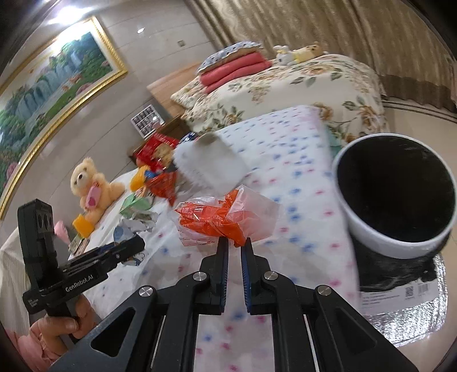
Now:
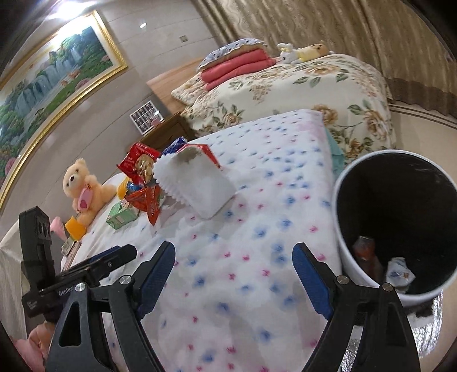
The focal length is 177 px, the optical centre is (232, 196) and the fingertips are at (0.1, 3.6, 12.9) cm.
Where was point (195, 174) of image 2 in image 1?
[215, 155]
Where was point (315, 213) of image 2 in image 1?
[319, 181]
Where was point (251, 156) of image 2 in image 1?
[259, 144]
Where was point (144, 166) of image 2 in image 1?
[163, 154]
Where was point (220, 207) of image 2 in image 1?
[236, 183]
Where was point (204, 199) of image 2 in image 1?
[224, 176]
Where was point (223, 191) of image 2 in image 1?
[240, 169]
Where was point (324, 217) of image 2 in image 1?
[327, 183]
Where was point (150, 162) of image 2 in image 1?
[169, 150]
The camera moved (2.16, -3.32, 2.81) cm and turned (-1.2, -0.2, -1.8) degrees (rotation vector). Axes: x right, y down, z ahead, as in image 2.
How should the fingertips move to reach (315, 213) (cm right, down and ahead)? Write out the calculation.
In image 1: (319, 181)
Lens distortion: too large to triangulate
Estimated depth ~ 15.0 cm
Right of the camera ~ 7.7 cm
Down from the camera ~ 1.6 cm
Offset = (right, down, depth) - fingertips = (7.7, 1.6, 15.0) - (0.1, 3.6, 12.9) = (7.6, -2.0, 2.1) cm
Would closing now pinch that exact spot? no
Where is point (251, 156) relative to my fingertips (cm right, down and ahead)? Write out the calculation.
In image 1: (259, 144)
Lens distortion: too large to triangulate
Estimated depth ~ 26.8 cm
Right of the camera ~ 3.0 cm
Down from the camera ~ -6.2 cm
Offset = (right, down, depth) - fingertips = (3.0, -6.2, 26.8) - (0.1, 3.6, 12.9) = (2.9, -9.8, 13.9) cm
Would closing now pinch that exact spot? no
